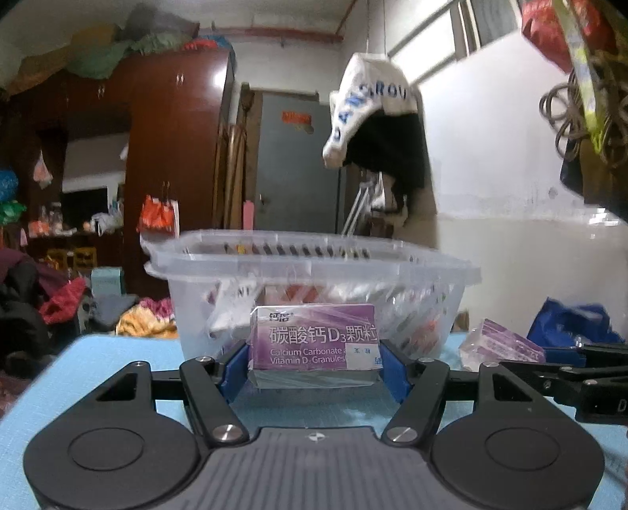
Q: Tell me how far into the scene the wardrobe located at (171, 156) sits, measured from the camera.
A: 2.11 metres
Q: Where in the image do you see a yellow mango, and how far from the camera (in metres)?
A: I can't find the yellow mango in this picture.
Q: Would you say the spot at pixel (393, 151) sits under 0.9 metres away from the camera? Yes or no?
A: no
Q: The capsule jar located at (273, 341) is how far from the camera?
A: I can't find the capsule jar in this picture.
